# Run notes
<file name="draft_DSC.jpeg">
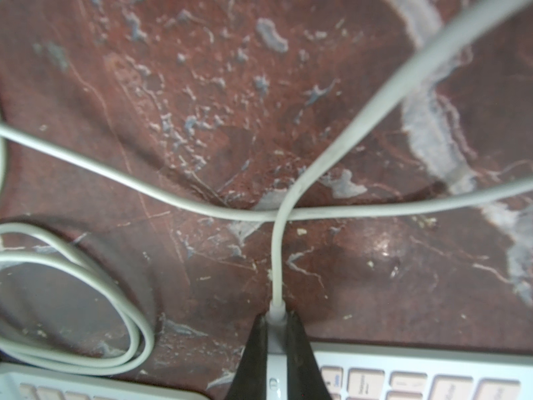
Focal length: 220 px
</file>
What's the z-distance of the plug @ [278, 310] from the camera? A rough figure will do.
Maybe 0.09 m.

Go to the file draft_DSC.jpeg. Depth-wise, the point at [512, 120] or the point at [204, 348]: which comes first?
It's the point at [512, 120].

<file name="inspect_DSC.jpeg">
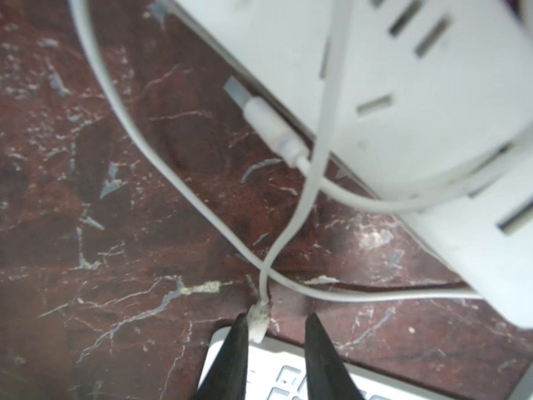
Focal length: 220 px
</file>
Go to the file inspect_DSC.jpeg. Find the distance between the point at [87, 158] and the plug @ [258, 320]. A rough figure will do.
Just about 0.09 m.

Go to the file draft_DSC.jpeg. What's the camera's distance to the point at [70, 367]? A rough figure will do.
Close to 0.12 m.

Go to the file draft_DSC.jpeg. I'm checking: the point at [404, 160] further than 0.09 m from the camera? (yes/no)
no

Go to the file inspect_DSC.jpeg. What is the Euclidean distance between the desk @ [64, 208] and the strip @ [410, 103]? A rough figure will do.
Close to 0.13 m.

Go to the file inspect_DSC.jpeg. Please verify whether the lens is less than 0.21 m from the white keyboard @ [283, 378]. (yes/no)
yes

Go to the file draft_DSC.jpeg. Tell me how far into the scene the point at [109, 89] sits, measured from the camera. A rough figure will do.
Around 0.07 m.

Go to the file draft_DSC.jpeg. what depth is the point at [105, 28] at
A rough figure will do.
0.07 m, roughly.

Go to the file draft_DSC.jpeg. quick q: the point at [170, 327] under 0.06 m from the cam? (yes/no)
no

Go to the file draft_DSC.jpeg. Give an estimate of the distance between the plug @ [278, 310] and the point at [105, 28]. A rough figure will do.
About 0.11 m, straight-line.

